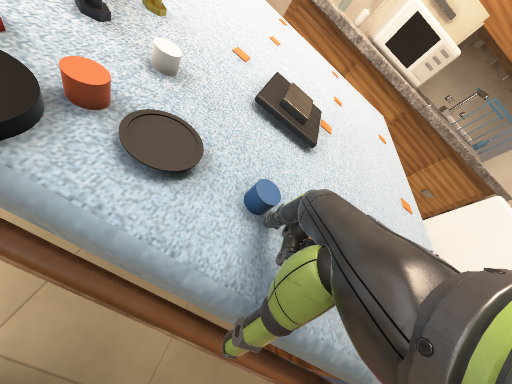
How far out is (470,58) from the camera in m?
2.053

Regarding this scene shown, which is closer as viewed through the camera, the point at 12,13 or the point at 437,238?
the point at 12,13

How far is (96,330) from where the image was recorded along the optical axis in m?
0.634

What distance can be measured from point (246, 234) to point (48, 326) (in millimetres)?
804

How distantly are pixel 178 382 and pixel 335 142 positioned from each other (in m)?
0.930

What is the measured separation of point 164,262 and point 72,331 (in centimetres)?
76.2

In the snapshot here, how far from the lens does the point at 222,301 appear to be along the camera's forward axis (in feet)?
0.578

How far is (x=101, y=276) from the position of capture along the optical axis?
192 mm

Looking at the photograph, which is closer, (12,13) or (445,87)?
(12,13)

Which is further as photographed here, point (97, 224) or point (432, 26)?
point (432, 26)

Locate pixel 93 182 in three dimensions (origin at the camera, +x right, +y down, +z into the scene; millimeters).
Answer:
(-129, -8, 156)

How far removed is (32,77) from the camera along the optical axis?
15.4cm

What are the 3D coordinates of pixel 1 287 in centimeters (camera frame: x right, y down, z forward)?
(-74.9, 28.1, 57.5)

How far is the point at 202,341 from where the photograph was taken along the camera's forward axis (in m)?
0.211

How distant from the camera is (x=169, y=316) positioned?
0.205 m

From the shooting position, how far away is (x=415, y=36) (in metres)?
1.413

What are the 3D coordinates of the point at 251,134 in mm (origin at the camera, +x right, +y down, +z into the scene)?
(-7, -90, 305)

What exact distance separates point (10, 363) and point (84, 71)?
838 mm

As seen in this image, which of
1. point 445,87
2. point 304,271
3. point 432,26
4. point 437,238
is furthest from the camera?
point 445,87

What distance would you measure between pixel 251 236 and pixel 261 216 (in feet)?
0.101

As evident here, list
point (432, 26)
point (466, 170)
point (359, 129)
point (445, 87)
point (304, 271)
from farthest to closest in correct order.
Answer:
point (445, 87)
point (466, 170)
point (432, 26)
point (359, 129)
point (304, 271)

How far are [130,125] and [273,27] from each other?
761mm

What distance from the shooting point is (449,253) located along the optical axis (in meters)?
0.980
